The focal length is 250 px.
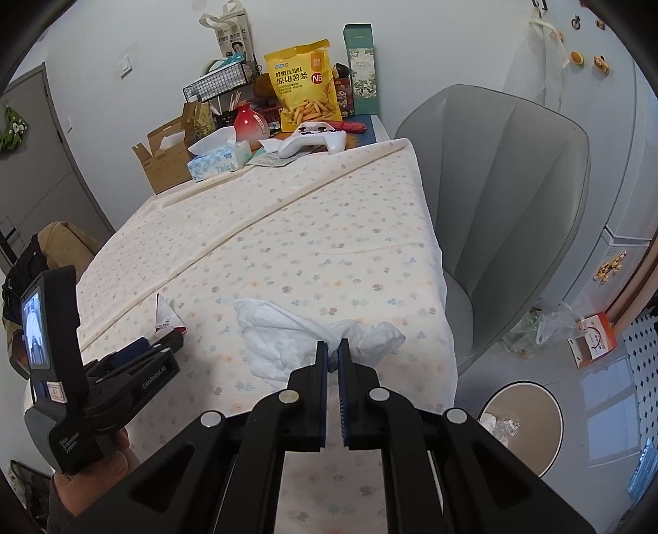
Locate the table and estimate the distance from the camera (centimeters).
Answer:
[369, 230], 29.5 centimeters

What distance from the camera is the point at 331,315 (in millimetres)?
225

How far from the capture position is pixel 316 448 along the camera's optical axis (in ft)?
0.21

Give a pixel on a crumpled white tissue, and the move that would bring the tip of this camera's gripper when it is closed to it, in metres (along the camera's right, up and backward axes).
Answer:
[304,336], offset (-0.015, 0.007, -0.007)

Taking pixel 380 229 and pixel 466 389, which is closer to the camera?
pixel 380 229

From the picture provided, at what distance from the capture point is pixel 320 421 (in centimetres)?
7.0

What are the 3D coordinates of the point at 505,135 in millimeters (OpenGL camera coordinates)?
(355, 295, -351)

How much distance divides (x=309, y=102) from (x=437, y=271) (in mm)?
651

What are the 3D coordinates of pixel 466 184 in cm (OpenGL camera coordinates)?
(30.5, 21.7, -47.1)

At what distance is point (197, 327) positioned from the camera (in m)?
0.24

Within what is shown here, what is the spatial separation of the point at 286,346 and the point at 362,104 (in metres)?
0.87

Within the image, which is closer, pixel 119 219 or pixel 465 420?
pixel 465 420

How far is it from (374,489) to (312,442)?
0.11 meters

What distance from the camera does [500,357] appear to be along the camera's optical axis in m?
0.82

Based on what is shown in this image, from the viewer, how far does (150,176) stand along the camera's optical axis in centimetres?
53.5

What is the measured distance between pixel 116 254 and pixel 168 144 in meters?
0.32

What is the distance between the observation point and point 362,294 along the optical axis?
23.5 centimetres

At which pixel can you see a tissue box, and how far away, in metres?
(220,160), 0.483 metres

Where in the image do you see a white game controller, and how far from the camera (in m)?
(315, 137), 0.466 m

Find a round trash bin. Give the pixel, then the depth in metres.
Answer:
[522, 419], 0.442 metres

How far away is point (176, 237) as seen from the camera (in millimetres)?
370

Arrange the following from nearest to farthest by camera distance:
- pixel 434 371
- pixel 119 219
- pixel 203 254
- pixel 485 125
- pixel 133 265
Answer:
pixel 434 371 → pixel 203 254 → pixel 133 265 → pixel 485 125 → pixel 119 219

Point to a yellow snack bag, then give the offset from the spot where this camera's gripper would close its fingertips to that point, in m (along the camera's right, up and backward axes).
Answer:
(304,85), offset (-0.073, 0.606, -0.436)
